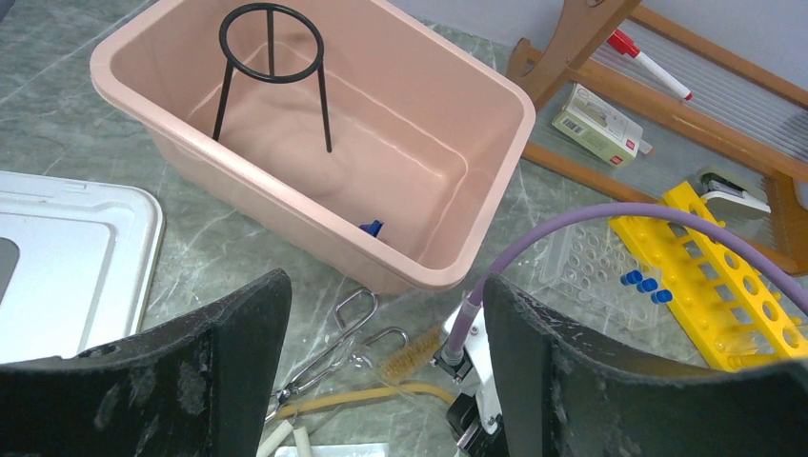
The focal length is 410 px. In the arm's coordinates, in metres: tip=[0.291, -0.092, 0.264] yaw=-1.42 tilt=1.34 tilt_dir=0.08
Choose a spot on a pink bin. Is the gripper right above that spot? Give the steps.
Pink bin: at (430, 118)
Going straight down, the gripper lands at: (309, 363)
Error right in the picture: about 0.091 m
Error up in the picture: about 0.243 m
Picture right, in the arm's axes = (cos(yaw), sin(yaw)) = (cos(-1.42), sin(-1.42)) = (0.150, -0.989)
Picture up, in the arm's axes = (-sin(yaw), cos(yaw)) = (0.989, 0.150)
Move = error right * picture right + error up * picture up = 0.091 * (0.150, -0.989) + 0.243 * (0.989, 0.150) = (0.254, -0.054) m
Goal = tip + move = (0.291, -0.092) + (0.254, -0.054) = (0.545, -0.146) m
Length of the move = sqrt(0.254^2 + (-0.054)^2) = 0.260 m
Lined up (within 0.02 m)? 0.260 >= 0.02, so no
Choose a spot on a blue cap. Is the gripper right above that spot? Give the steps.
Blue cap: at (646, 286)
Going straight down, the gripper lands at: (309, 363)
Error right in the picture: about 0.315 m
Error up in the picture: about 0.080 m
Picture right, in the arm's axes = (cos(yaw), sin(yaw)) = (cos(-1.42), sin(-1.42)) = (0.150, -0.989)
Picture up, in the arm's axes = (-sin(yaw), cos(yaw)) = (0.989, 0.150)
Move = error right * picture right + error up * picture up = 0.315 * (0.150, -0.989) + 0.080 * (0.989, 0.150) = (0.126, -0.300) m
Goal = tip + move = (0.291, -0.092) + (0.126, -0.300) = (0.417, -0.392) m
Length of the move = sqrt(0.126^2 + (-0.300)^2) = 0.325 m
Lined up (within 0.02 m)? 0.325 >= 0.02, so no
